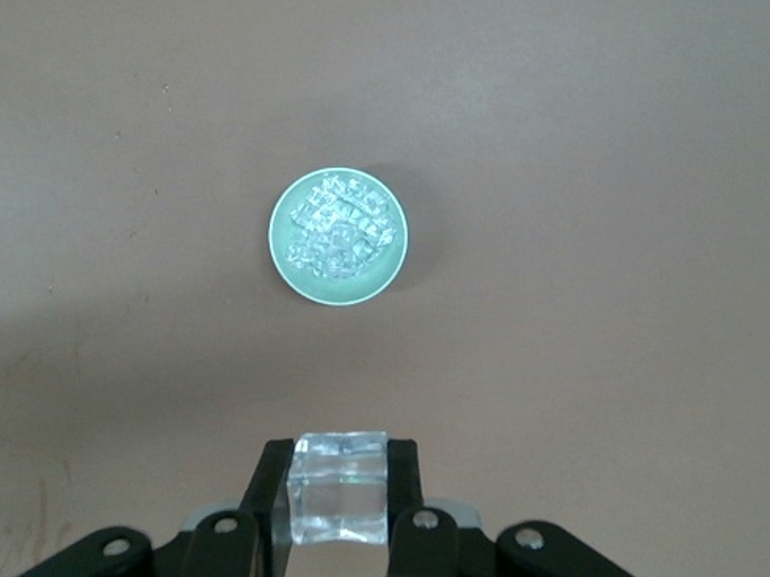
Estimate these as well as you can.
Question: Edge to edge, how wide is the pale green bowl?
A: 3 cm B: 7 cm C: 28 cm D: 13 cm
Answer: D

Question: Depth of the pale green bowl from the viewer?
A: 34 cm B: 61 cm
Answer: B

